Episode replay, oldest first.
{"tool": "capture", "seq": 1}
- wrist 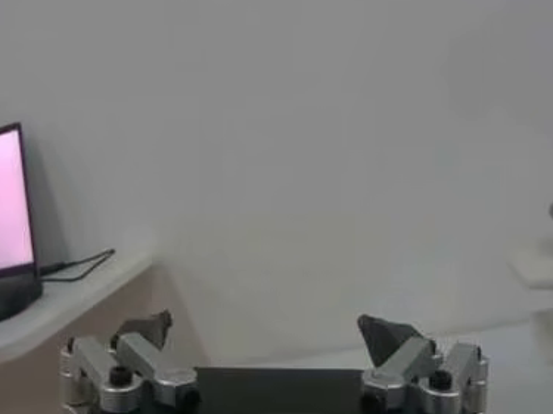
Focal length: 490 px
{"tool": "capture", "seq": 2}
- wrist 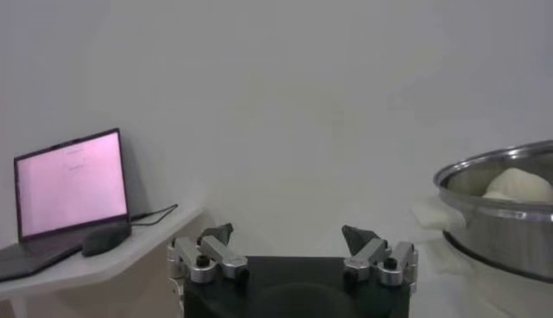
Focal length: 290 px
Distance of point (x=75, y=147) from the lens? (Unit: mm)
Its depth is about 766 millimetres.
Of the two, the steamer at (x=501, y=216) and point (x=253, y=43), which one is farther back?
Point (x=253, y=43) is more distant.
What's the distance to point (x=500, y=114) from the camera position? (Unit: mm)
Roughly 608 millimetres.
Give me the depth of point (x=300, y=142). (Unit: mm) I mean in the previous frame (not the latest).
Depth: 701 millimetres.
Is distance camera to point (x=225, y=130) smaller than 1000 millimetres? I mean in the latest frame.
yes
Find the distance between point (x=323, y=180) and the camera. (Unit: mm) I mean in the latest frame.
Maybe 689 millimetres.
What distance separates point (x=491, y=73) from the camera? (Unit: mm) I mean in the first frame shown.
That's 646 millimetres.
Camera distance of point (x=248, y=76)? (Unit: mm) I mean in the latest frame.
Its depth is about 692 millimetres.
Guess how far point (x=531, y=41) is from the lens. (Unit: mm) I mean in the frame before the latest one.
The camera is 633 millimetres from point (x=531, y=41).
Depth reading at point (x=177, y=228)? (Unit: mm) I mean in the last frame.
Approximately 609 millimetres.
